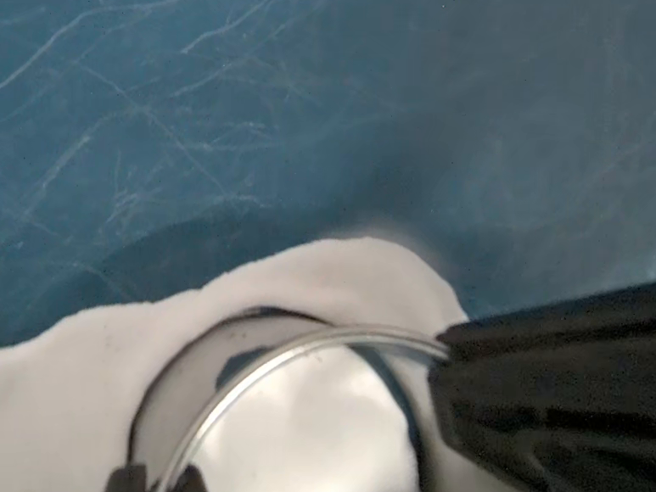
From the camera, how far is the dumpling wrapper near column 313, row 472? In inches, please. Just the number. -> 5.1
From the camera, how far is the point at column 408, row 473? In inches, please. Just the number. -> 5.4
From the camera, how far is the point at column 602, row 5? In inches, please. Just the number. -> 7.4
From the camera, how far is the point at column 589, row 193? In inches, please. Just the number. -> 7.3
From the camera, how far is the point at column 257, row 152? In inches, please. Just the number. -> 5.8
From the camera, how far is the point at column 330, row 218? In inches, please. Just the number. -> 6.1
